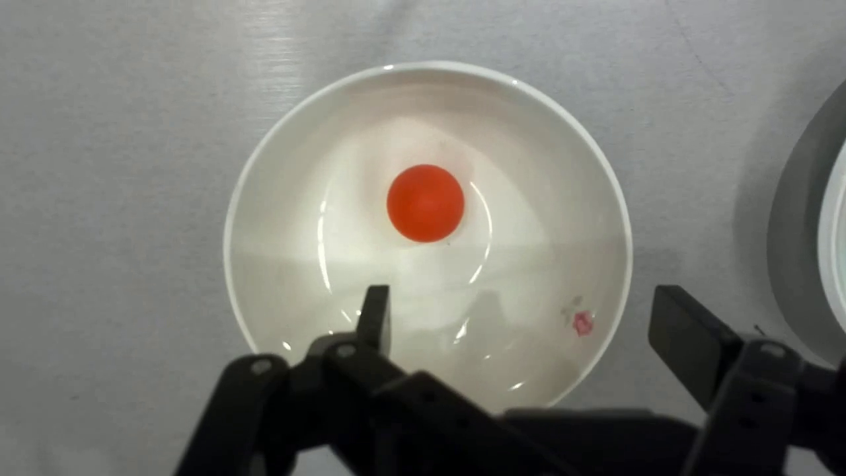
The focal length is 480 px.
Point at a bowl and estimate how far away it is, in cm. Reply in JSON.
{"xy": [548, 165], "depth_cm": 23.3}
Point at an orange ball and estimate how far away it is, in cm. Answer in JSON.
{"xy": [425, 203], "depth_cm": 24.0}
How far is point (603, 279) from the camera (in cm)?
22.4
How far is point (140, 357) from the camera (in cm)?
31.2
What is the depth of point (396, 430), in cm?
9.2
